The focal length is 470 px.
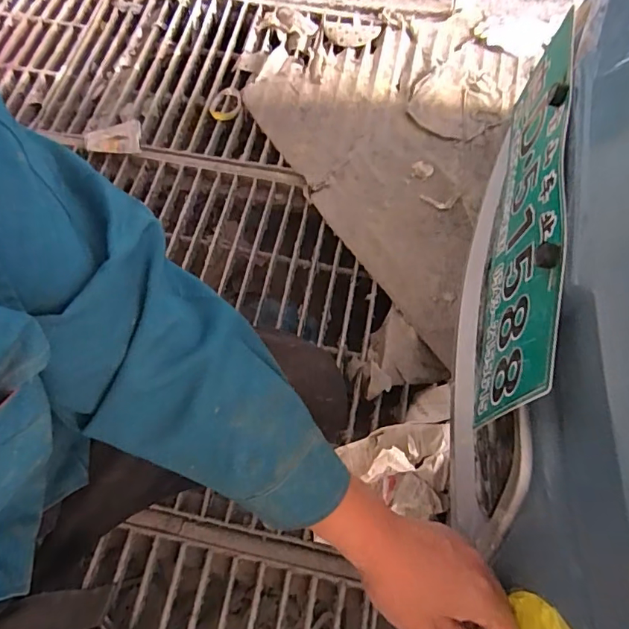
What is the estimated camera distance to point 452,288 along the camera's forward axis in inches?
36.55

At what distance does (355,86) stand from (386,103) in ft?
0.303

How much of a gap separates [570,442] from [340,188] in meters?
0.760

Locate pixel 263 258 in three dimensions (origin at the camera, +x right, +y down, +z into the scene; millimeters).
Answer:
(-108, -113, 976)

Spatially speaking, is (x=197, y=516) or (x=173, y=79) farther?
(x=173, y=79)

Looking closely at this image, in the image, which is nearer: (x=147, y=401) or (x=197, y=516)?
(x=147, y=401)

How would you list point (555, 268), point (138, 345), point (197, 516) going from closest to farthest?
point (138, 345) < point (555, 268) < point (197, 516)

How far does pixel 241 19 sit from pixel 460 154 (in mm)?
694

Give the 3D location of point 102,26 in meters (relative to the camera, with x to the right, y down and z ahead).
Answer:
(-0.560, -0.755, 1.242)

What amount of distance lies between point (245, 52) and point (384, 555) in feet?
3.999

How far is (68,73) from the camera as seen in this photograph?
117.4cm

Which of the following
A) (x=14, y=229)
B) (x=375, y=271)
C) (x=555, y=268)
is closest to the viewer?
(x=14, y=229)

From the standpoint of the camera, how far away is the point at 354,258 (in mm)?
960

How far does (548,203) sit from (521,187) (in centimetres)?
9.9

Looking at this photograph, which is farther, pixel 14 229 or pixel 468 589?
pixel 468 589

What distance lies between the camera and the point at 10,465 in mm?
238

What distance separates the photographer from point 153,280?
0.312 m

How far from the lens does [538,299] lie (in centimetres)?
40.3

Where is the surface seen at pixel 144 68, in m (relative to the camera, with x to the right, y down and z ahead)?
(-0.437, -0.624, 1.207)

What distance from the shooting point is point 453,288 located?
36.46 inches

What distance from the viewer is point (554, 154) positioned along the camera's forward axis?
462 millimetres

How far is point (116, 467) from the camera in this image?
398 mm

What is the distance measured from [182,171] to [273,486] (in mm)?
881
